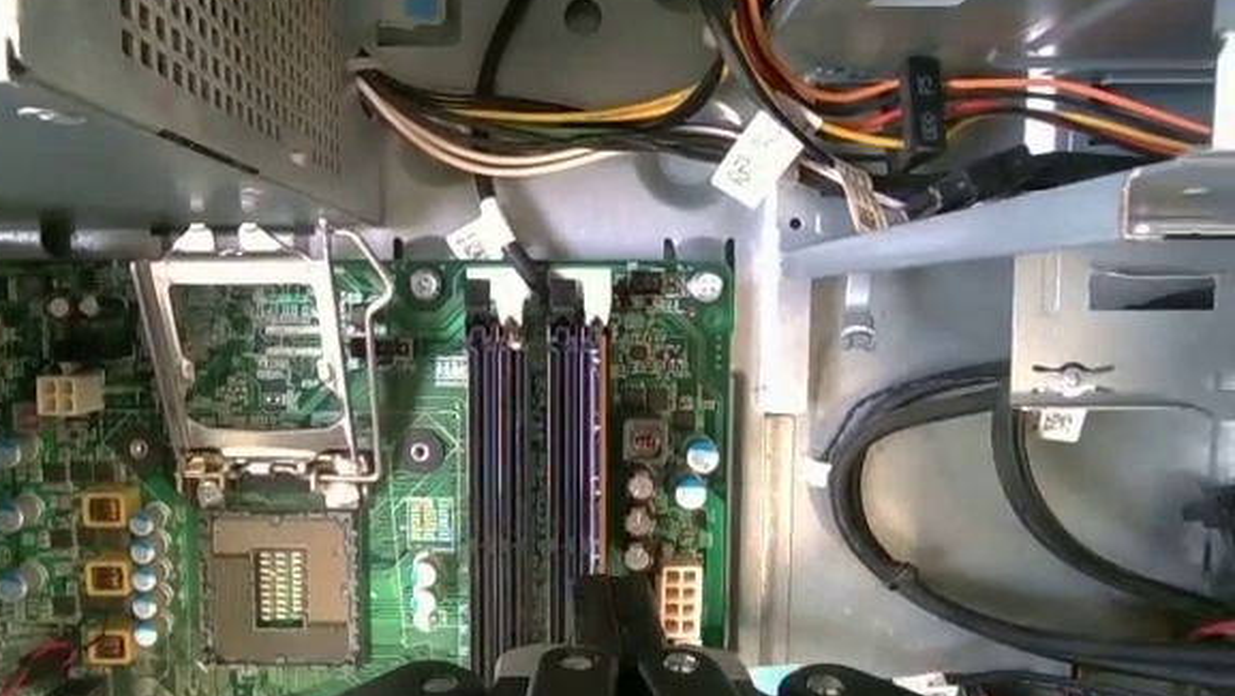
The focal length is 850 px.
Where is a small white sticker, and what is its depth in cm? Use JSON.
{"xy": [767, 148], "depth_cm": 18.8}
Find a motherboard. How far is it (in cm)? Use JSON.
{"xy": [95, 607], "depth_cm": 22.3}
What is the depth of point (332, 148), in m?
0.18
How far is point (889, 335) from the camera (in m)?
0.23
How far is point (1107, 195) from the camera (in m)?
0.08
